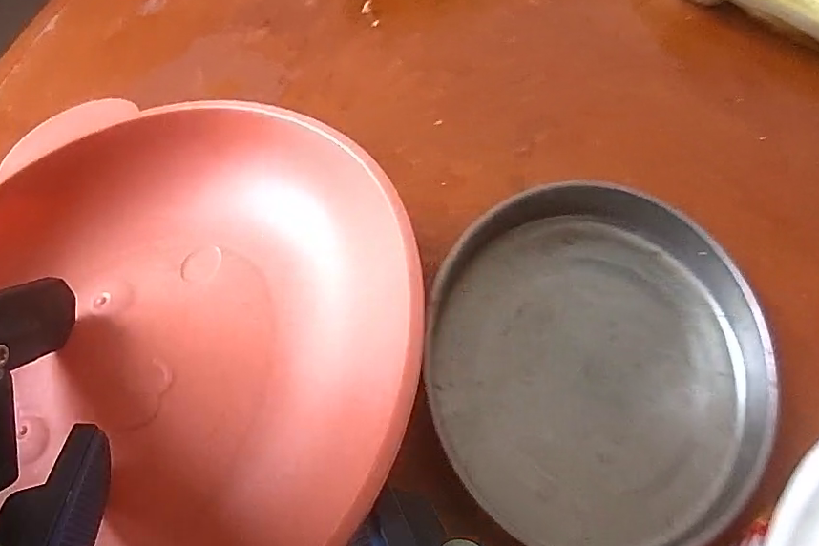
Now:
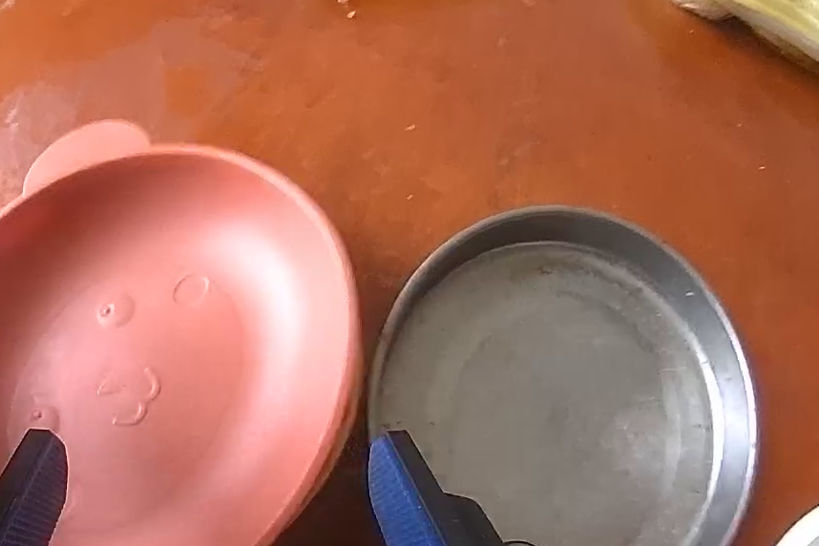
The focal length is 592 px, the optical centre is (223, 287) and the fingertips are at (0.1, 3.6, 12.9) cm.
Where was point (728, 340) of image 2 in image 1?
[742, 295]
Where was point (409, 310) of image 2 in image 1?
[452, 281]
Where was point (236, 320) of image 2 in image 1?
[264, 290]
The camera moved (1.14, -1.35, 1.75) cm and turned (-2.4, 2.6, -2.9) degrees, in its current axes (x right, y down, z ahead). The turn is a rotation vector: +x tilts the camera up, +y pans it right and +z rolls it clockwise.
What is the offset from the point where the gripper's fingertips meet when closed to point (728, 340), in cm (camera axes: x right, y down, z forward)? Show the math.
Match in image 1: (742, 295)
Lens distortion: too large to triangulate
Estimated depth ≈ 14.4 cm
Right of the camera ≈ 17.0 cm
Down from the camera ≈ 1.8 cm
From the fingertips = (right, down, depth) − fingertips = (17.0, 1.8, 14.4) − (0.1, 3.6, 12.9) = (16.9, -1.8, 1.5) cm
Between the fingers? no
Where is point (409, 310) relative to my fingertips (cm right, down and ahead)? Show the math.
Match in image 1: (452, 281)
Lens distortion: small
Corrected for the turn = (452, 281) rotated by (2.4, -2.6, 2.9) degrees = (422, 267)
Shift in y = 267 − 310 = -43 px
Pixels from centre = 267 − 287 = -20 px
Depth = (focal length × move down − pixels from centre × move ahead) / shift = (592 × (-1.35) − (-20) × 1.75) / (-43) = (-799.2 − (-35)) / (-43) = -764.2 / (-43) = 17.8 cm
Right of the camera ≈ 5.8 cm
Down from the camera ≈ 0.7 cm
From the fingertips = (right, down, depth) − fingertips = (5.8, 0.7, 17.8) − (0.1, 3.6, 12.9) = (5.7, -2.9, 4.9) cm
Between the fingers? no
